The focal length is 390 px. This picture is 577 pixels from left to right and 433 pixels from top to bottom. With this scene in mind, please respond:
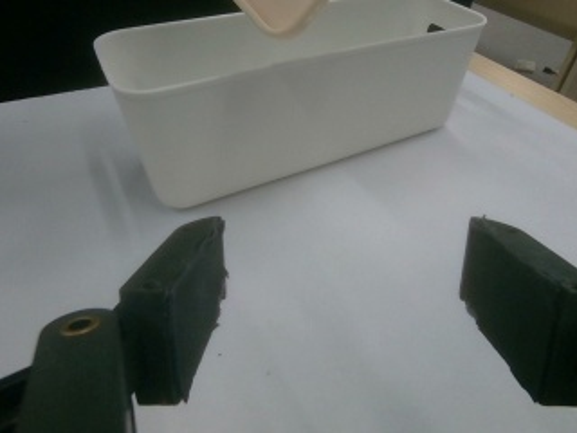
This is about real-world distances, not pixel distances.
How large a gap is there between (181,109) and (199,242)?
156mm

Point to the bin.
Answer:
(289, 100)

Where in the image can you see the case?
(280, 15)

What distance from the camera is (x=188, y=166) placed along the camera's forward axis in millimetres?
250

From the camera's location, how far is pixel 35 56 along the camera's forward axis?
497 millimetres

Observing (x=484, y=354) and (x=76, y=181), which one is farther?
(x=76, y=181)

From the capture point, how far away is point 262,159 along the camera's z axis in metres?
0.27

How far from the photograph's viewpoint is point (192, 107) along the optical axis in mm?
223

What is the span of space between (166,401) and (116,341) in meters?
0.02

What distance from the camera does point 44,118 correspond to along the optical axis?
0.36 metres

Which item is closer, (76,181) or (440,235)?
(440,235)

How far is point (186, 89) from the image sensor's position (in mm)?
215

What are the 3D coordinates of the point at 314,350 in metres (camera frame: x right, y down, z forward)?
(0.014, 0.070, 0.203)

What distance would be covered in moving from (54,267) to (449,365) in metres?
0.23

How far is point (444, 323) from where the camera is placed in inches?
8.34

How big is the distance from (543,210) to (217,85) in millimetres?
241

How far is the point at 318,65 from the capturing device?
243 millimetres

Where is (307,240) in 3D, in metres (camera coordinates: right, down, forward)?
(0.013, 0.016, 0.257)

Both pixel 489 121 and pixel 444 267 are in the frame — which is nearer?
pixel 444 267
